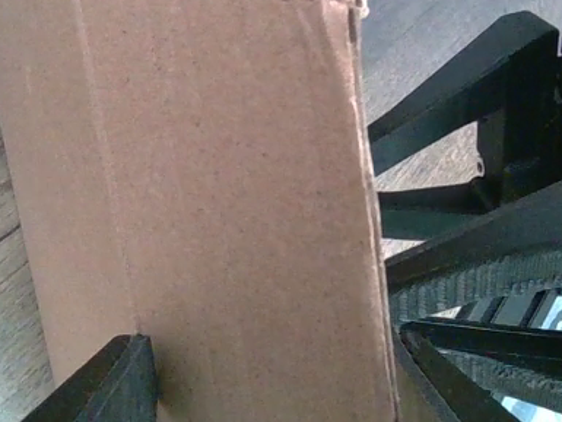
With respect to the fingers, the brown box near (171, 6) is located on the left.
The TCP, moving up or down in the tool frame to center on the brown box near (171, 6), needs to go 6 cm up.
